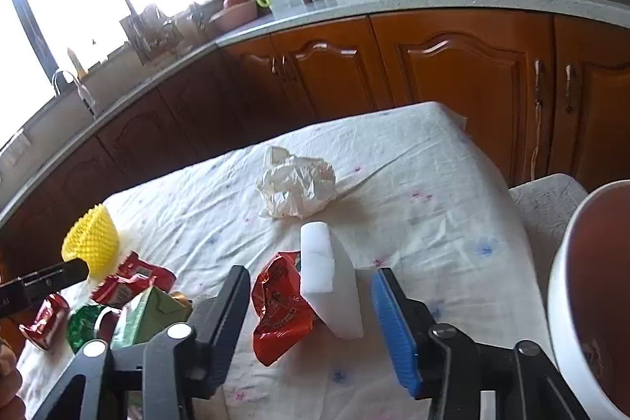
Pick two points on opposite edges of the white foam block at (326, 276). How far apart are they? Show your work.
True span: about 7.6 cm
Endpoints: (319, 221), (335, 336)
Span in pixels = sqrt((335 - 319)^2 + (336 - 221)^2) = 116 px
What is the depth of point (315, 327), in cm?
20.2
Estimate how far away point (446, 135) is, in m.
0.299
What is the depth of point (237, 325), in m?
0.098
